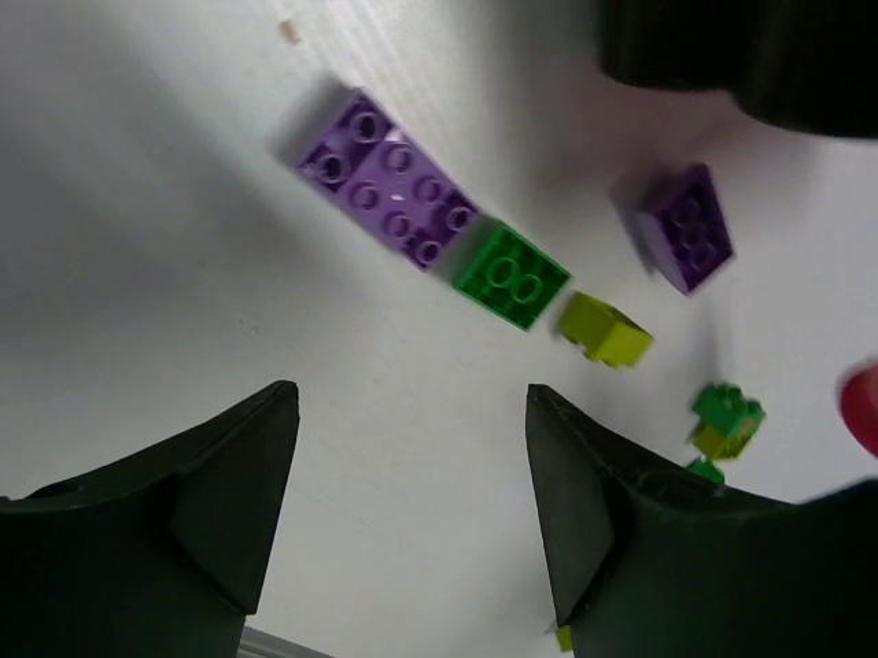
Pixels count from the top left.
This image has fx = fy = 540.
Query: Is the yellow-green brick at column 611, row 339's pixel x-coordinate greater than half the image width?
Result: Yes
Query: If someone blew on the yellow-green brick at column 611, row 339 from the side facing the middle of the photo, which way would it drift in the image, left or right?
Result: Right
